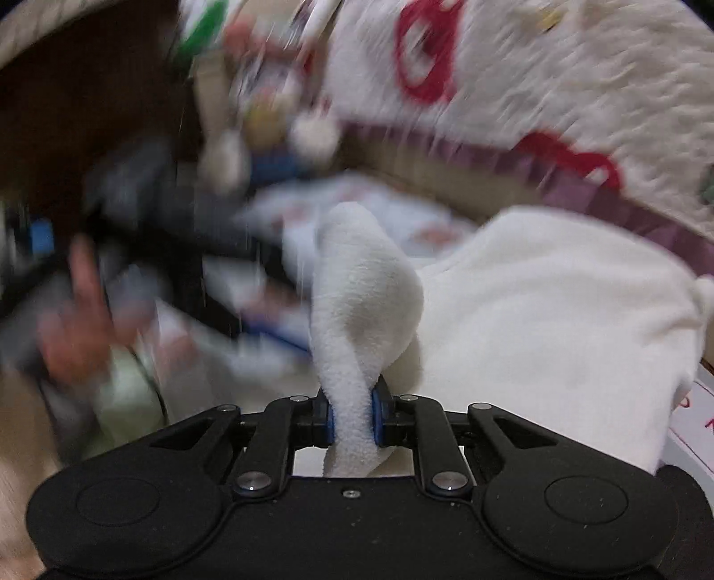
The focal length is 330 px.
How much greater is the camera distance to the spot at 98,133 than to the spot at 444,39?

6.2 centimeters

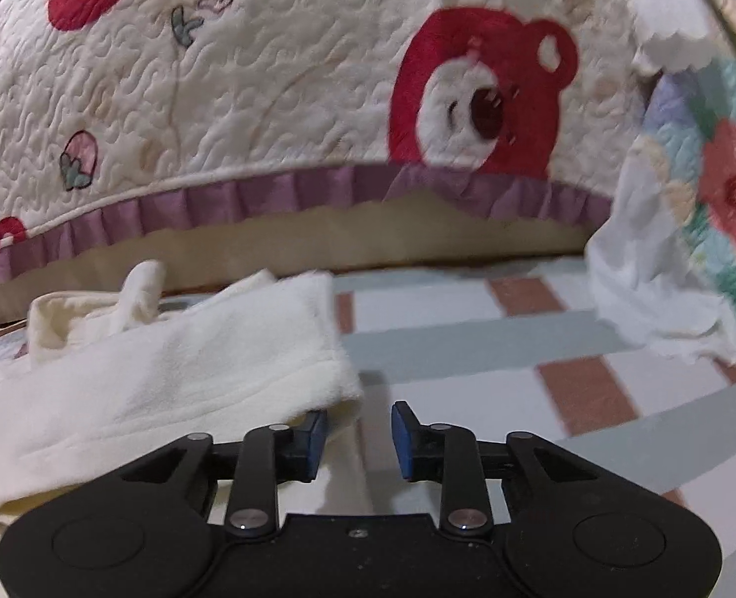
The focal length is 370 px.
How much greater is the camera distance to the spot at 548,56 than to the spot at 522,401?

3.7 centimeters

